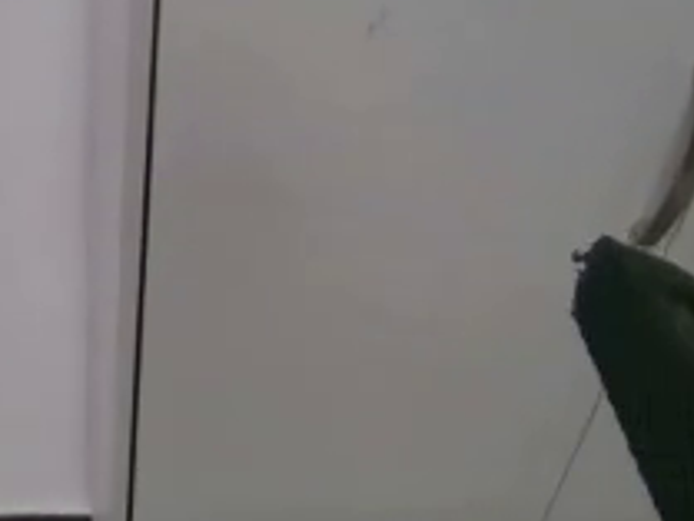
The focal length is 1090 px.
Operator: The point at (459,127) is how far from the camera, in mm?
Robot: 442 mm
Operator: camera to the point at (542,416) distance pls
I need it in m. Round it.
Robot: 0.57 m
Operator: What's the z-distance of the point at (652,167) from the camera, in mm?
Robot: 481 mm
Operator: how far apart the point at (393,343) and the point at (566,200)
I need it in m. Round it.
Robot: 0.10 m
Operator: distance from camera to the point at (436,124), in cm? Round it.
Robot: 44 cm
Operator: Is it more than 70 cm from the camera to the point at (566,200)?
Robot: Nope
